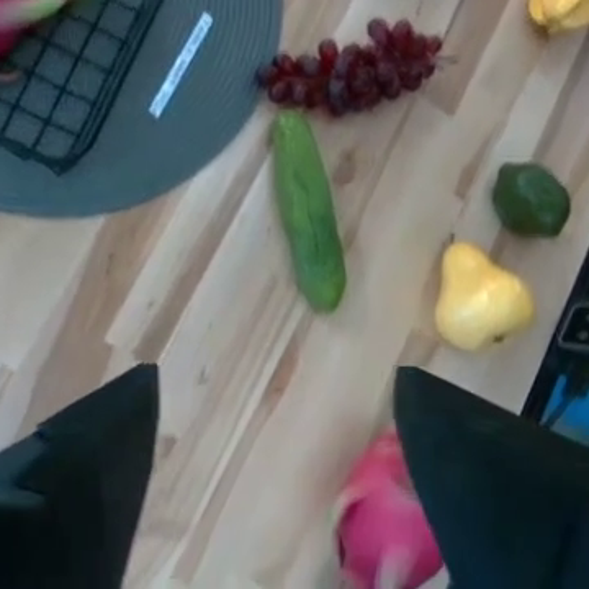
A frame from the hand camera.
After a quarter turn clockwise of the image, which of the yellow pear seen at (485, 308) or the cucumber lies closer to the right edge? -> the cucumber
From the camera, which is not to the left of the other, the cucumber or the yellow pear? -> the yellow pear
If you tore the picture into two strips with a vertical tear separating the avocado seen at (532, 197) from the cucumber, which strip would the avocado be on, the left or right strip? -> right
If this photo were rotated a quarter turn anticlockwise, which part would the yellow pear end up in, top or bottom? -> top
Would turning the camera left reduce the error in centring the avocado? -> no
